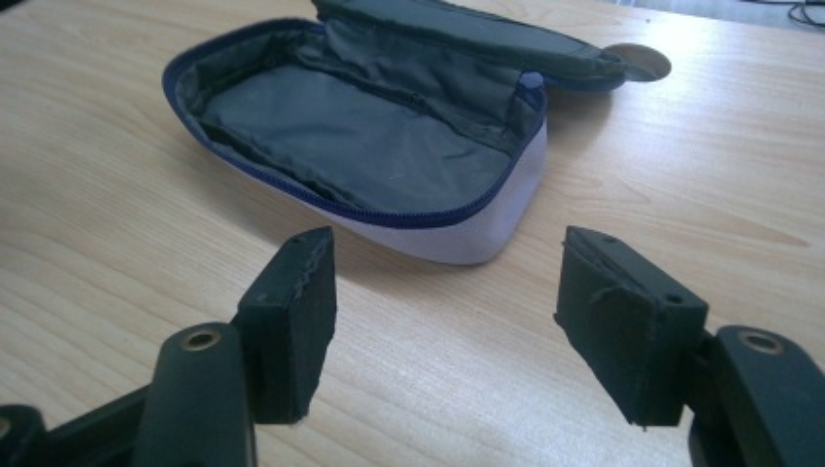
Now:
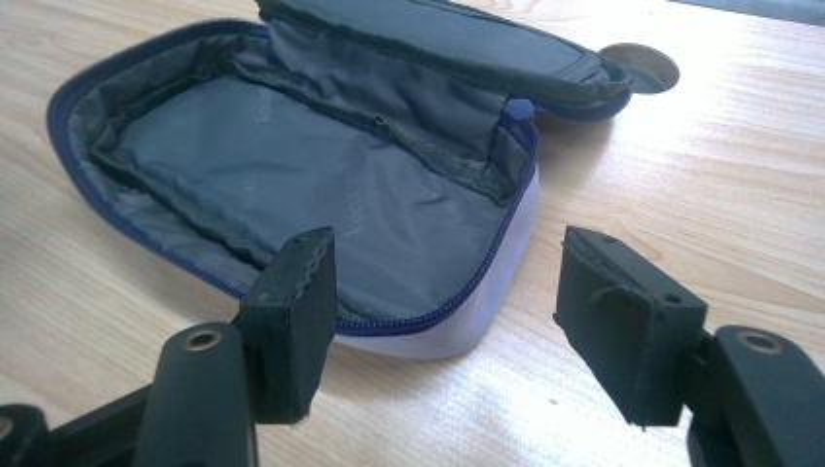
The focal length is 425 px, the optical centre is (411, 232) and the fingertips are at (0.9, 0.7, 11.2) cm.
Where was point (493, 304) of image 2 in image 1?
[509, 223]
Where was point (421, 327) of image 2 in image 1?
[443, 221]
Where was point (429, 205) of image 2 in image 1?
[456, 158]
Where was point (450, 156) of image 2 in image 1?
[474, 124]
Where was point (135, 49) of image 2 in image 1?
[223, 37]
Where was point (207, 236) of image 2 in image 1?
[282, 170]
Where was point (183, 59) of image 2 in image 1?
[257, 48]
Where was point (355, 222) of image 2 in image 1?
[397, 169]
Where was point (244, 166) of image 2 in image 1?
[306, 128]
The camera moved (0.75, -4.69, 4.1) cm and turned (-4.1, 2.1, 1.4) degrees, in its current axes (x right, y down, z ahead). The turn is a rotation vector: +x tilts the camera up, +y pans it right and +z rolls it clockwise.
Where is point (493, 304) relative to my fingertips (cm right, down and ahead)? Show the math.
Same point in image 1: (509, 223)
Lens distortion: small
Corrected for the turn = (509, 223) rotated by (4.1, -2.1, -1.4) degrees = (492, 190)
Shift in y = 190 - 304 = -114 px
Pixels from centre = 190 - 232 = -42 px
Depth = (focal length * move down - pixels from centre * move ahead) / shift = (425 * (-4.69) - (-42) * 4.1) / (-114) = (-1993.25 - (-172.2)) / (-114) = -1821.05 / (-114) = 16.0 cm
Right of the camera = (x - centre x) * depth / focal length = (493 - 411) * 16.0 / 425 = 3.1 cm
Down from the camera = (y - centre y) * depth / focal length = (304 - 232) * 16.0 / 425 = 2.7 cm
From the fingertips = (right, down, depth) - fingertips = (3.1, 2.7, 16.0) - (0.9, 0.7, 11.2) = (2.2, 2.0, 4.8) cm
Would closing now pinch that exact spot? no
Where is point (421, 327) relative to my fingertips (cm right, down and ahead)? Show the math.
Same point in image 1: (443, 221)
Lens distortion: small
Corrected for the turn = (443, 221) rotated by (4.1, -2.1, -1.4) degrees = (427, 190)
Shift in y = 190 - 327 = -137 px
Pixels from centre = 190 - 232 = -42 px
Depth = (focal length * move down - pixels from centre * move ahead) / shift = (425 * (-4.69) - (-42) * 4.1) / (-137) = (-1993.25 - (-172.2)) / (-137) = -1821.05 / (-137) = 13.3 cm
Right of the camera = (x - centre x) * depth / focal length = (421 - 411) * 13.3 / 425 = 0.3 cm
Down from the camera = (y - centre y) * depth / focal length = (327 - 232) * 13.3 / 425 = 3.0 cm
From the fingertips = (right, down, depth) - fingertips = (0.3, 3.0, 13.3) - (0.9, 0.7, 11.2) = (-0.6, 2.3, 2.1) cm
Would closing now pinch that exact spot? no
